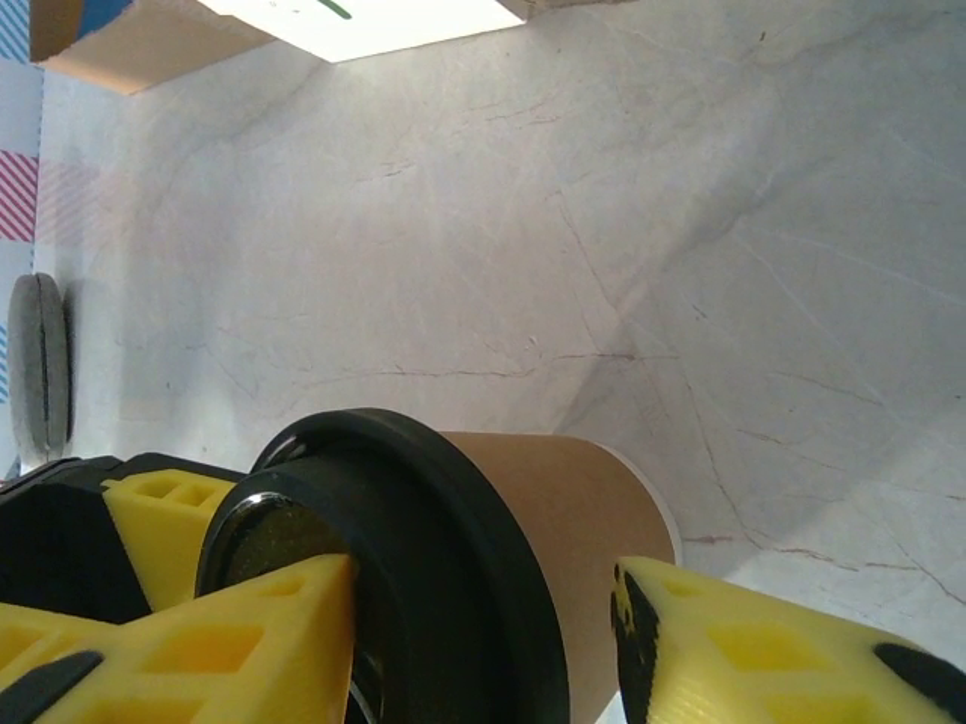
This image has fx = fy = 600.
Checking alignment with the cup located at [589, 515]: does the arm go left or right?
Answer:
Right
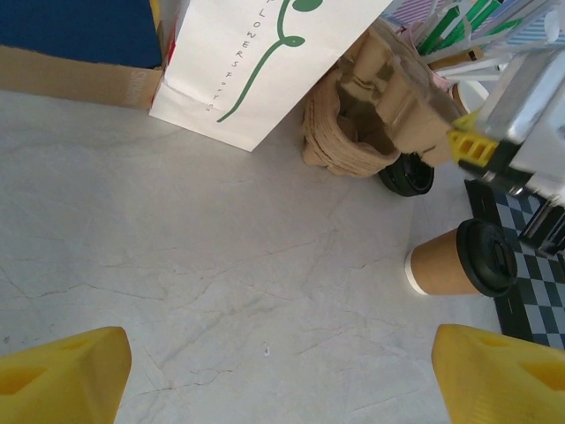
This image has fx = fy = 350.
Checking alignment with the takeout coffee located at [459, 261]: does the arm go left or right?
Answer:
Right
